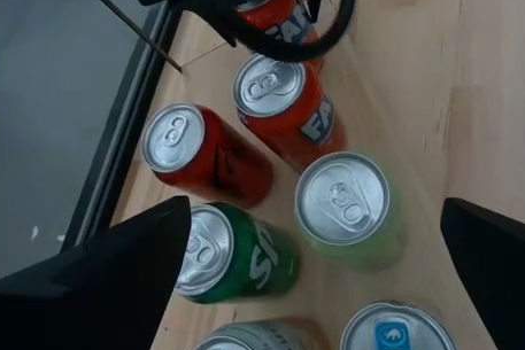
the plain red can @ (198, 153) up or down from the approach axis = down
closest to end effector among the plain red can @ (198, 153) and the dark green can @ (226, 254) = the dark green can
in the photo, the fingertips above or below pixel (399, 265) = above
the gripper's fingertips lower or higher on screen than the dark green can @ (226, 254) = higher
